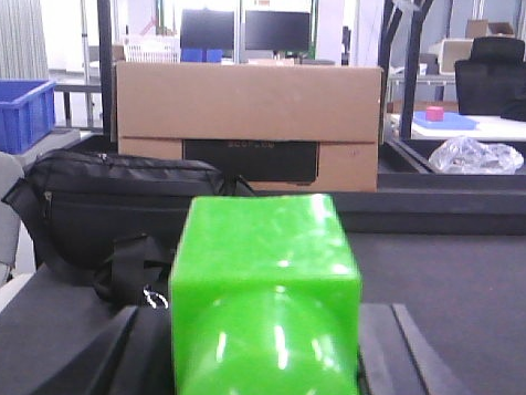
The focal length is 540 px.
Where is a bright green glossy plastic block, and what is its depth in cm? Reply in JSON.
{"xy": [265, 261], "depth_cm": 8.9}
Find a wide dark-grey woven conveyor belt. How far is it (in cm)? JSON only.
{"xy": [509, 310], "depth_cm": 71.7}
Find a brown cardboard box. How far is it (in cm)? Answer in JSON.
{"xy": [245, 105], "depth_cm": 97.0}
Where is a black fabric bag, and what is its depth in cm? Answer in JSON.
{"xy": [124, 205], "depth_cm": 74.8}
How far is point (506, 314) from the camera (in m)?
0.71
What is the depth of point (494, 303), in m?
0.73
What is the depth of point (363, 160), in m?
1.01
